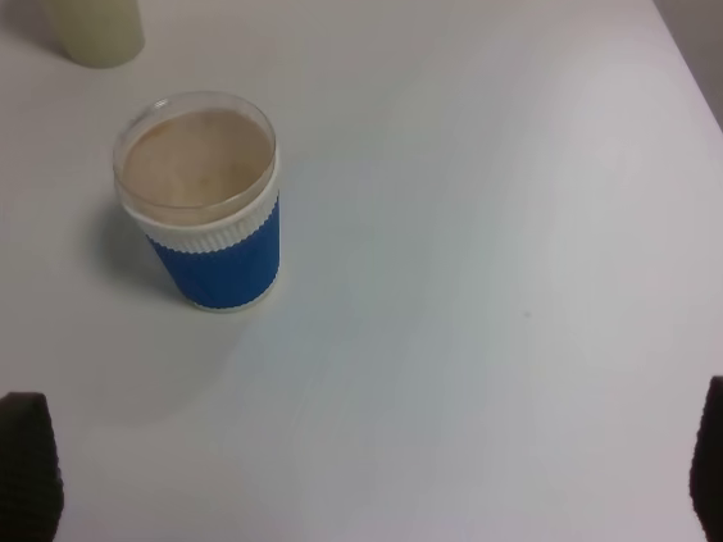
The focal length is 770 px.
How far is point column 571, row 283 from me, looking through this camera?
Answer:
~40.8cm
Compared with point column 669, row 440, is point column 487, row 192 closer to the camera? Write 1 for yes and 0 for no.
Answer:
0
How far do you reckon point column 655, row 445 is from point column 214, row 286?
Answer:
~21.7cm
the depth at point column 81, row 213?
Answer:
~44.2cm
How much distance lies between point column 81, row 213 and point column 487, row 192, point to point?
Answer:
~23.3cm
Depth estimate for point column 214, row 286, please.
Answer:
~37.2cm
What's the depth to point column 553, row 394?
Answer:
~36.9cm
